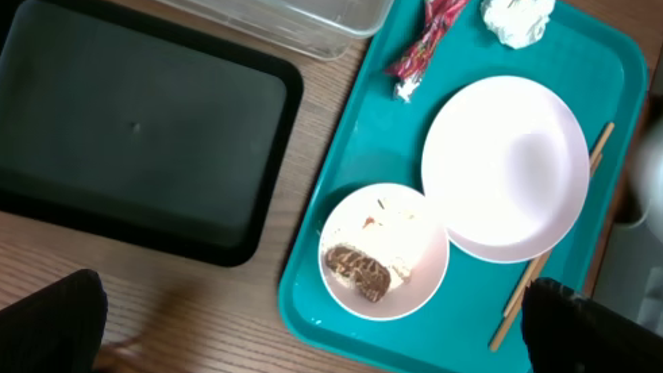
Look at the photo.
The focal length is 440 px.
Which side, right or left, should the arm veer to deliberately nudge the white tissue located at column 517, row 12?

right

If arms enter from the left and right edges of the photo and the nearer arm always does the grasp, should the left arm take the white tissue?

no

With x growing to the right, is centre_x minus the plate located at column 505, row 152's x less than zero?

yes

